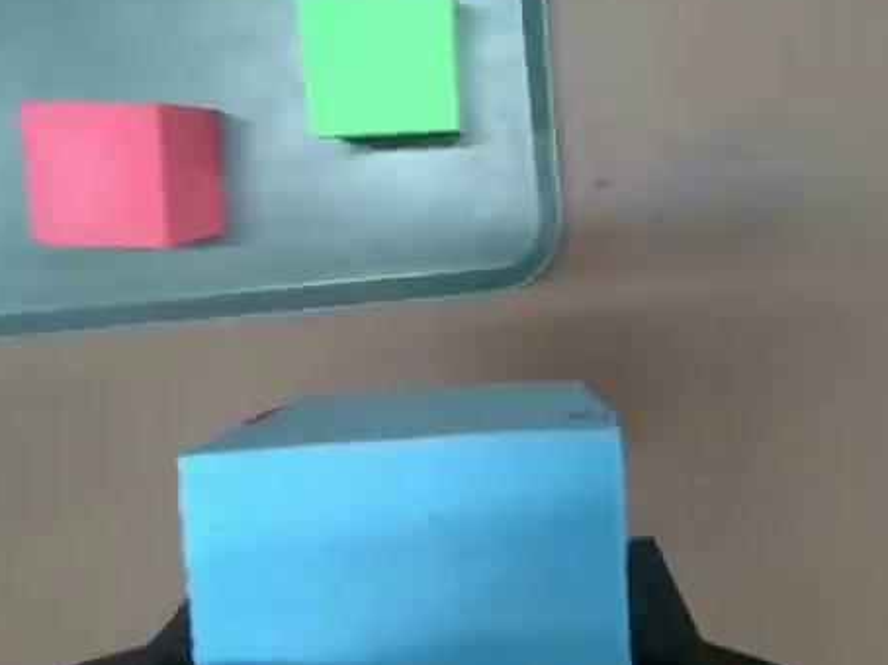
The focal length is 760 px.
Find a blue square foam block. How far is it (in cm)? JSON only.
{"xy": [405, 556], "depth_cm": 10.5}
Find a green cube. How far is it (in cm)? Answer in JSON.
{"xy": [376, 32], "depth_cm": 29.4}
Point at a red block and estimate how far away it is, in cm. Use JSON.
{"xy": [120, 175], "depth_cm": 30.8}
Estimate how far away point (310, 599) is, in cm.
10.5
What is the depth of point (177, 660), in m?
0.106
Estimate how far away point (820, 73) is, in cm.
35.4
